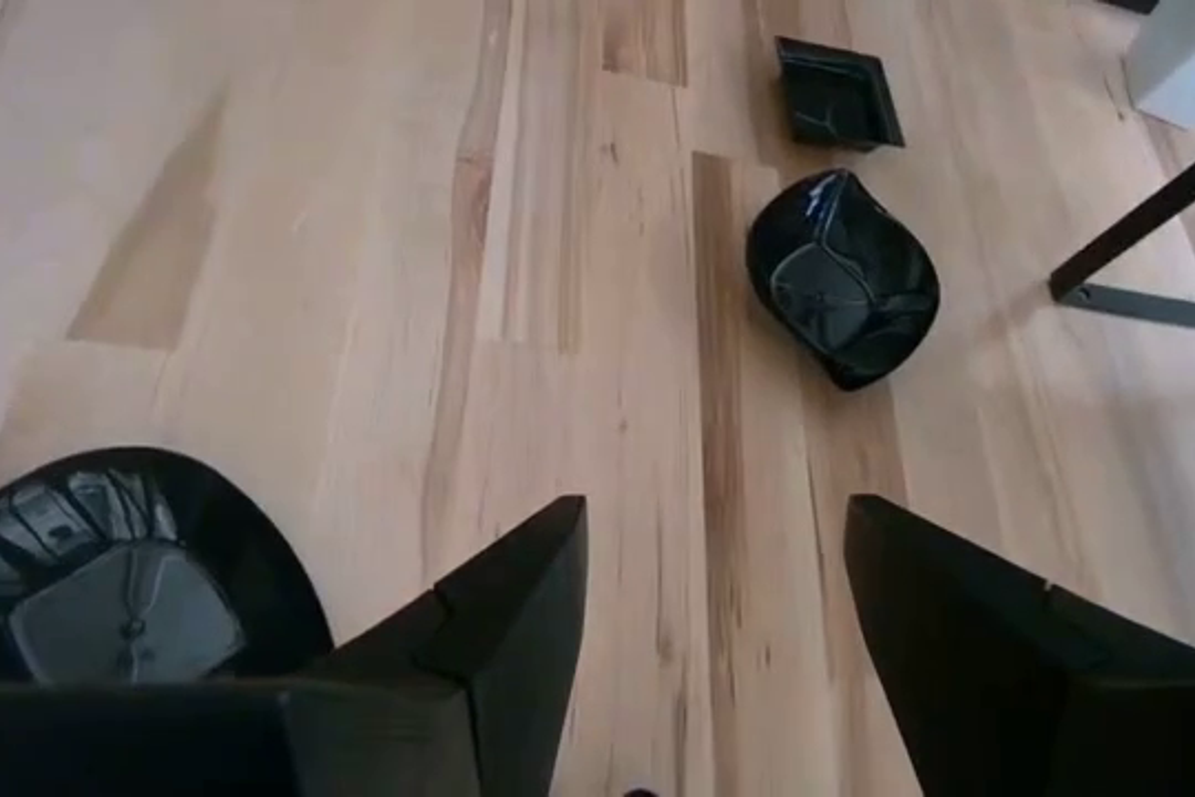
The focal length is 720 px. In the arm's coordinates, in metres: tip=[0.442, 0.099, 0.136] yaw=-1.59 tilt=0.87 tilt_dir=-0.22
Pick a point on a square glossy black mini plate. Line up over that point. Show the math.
Square glossy black mini plate: at (835, 80)
Where the gripper would land: (591, 656)
Error right in the picture ≈ 0.110 m
Error up in the picture ≈ 0.282 m
Picture right, in the arm's axes = (cos(yaw), sin(yaw)) = (cos(-1.59), sin(-1.59)) = (-0.019, -1.000)
Picture up, in the arm's axes = (-sin(yaw), cos(yaw)) = (1.000, -0.019)
Move = error right × picture right + error up × picture up = 0.110 × (-0.019, -1.000) + 0.282 × (1.000, -0.019) = (0.280, -0.115) m
Target = tip + move = (0.442, 0.099) + (0.280, -0.115) = (0.722, -0.016) m
Length of the move = √(0.280² + (-0.115)²) = 0.303 m
Lined up already (within 0.02 m)? 0.303 ≥ 0.02, so no
